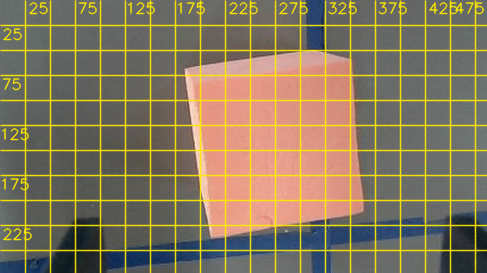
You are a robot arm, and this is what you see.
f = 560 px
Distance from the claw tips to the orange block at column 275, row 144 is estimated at 0.06 meters.
